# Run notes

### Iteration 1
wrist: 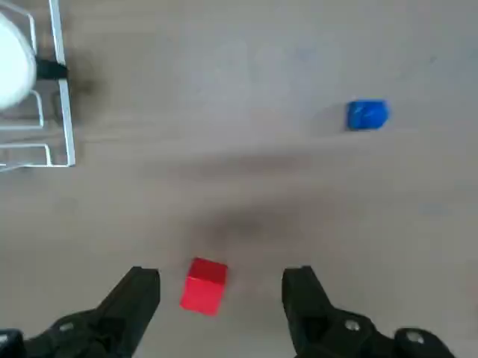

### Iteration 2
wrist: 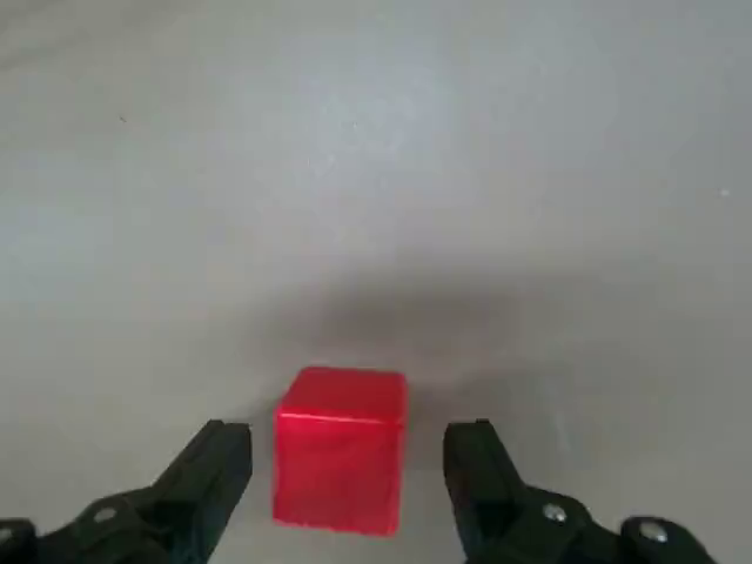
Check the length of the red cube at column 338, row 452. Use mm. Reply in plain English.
Roughly 66 millimeters.

